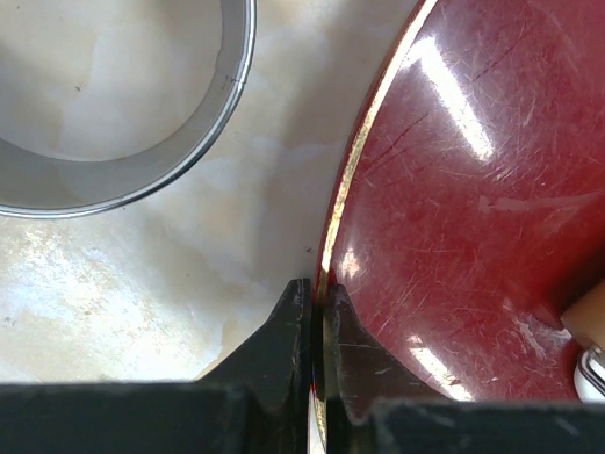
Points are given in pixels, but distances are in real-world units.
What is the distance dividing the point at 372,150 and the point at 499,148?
0.04 m

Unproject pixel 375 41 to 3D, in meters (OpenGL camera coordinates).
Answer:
(0.019, 0.048, -0.131)

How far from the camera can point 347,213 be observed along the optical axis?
0.460 ft

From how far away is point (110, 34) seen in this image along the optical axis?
116 millimetres

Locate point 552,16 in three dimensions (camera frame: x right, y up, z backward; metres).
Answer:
(0.068, 0.057, -0.134)

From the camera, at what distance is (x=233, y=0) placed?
0.12 meters

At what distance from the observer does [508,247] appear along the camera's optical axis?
0.16 meters

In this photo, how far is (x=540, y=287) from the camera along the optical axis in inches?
6.56

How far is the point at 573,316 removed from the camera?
0.544ft

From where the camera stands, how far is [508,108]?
0.14 m

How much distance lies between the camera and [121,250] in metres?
0.14

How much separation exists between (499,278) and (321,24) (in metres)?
0.10

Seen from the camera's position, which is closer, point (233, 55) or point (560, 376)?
point (233, 55)

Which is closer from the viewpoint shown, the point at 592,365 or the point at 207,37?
the point at 207,37

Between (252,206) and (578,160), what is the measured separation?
0.332ft

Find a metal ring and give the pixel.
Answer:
[164,175]

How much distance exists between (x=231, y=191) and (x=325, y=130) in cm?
3.0

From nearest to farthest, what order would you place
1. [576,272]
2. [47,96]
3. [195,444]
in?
[195,444], [47,96], [576,272]
